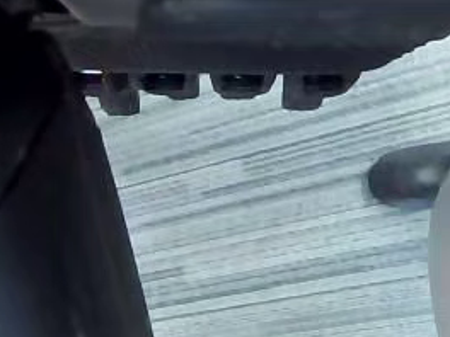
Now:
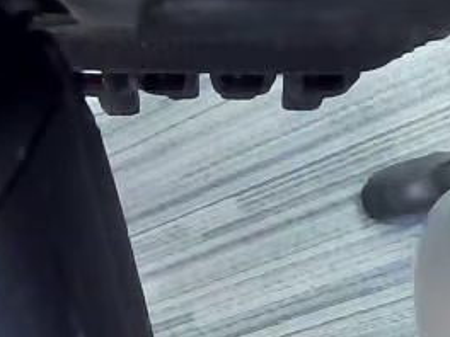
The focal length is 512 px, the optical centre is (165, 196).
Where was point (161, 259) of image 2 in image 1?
[158, 212]
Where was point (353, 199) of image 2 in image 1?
[360, 178]
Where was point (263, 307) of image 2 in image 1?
[254, 271]
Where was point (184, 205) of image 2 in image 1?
[190, 161]
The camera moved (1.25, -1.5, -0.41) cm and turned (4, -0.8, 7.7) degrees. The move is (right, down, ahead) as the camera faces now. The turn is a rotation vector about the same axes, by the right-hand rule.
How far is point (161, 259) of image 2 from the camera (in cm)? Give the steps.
Same point in image 1: (158, 212)
Lens distortion: small
With the camera's turn undone = (158, 212) rotated by (-4, 0.8, -7.7) degrees = (170, 248)
Disparity in y = 248 - 259 = -11 px
Pixels from centre = 248 - 196 = 52 px
Depth = (focal length * move down - pixels from centre * move ahead) / disparity = (512 * (-1.5) - 52 * (-0.41)) / (-11) = (-768 - (-21.32)) / (-11) = -746.68 / (-11) = 67.9 cm
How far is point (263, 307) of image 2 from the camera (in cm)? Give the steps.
Same point in image 1: (254, 271)
Lens distortion: small
With the camera's turn undone = (254, 271) rotated by (-4, 0.8, -7.7) degrees = (274, 295)
Disparity in y = 295 - 307 = -12 px
Pixels from centre = 295 - 196 = 99 px
Depth = (focal length * move down - pixels from centre * move ahead) / disparity = (512 * (-1.5) - 99 * (-0.41)) / (-12) = (-768 - (-40.59)) / (-12) = -727.41 / (-12) = 60.6 cm
